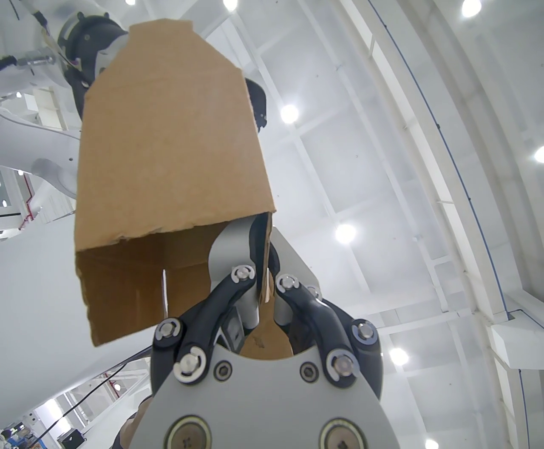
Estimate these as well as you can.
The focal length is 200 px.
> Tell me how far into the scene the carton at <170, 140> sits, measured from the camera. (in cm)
About 9.9 cm.
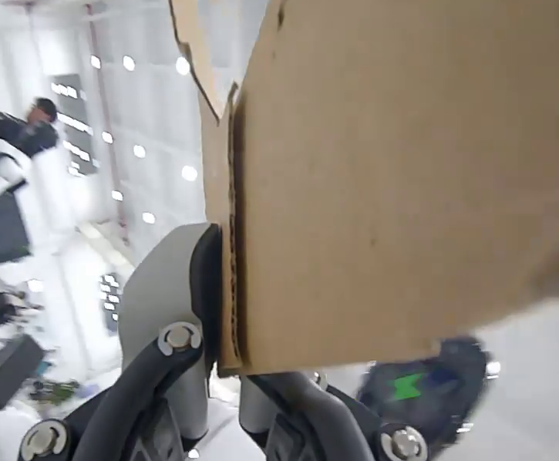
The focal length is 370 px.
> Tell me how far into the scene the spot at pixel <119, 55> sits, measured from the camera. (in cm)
About 729.0 cm.
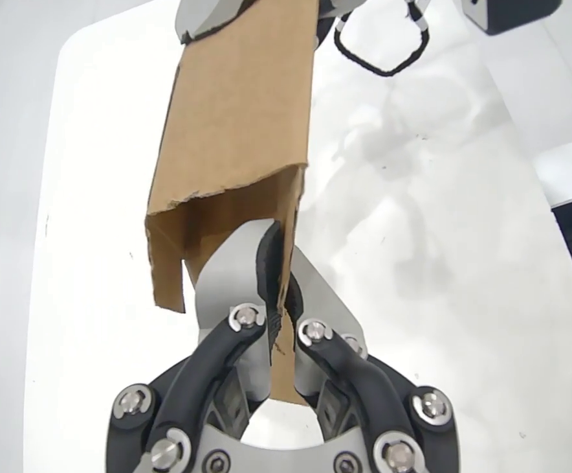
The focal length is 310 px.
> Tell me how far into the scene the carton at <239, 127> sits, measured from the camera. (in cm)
About 11.4 cm.
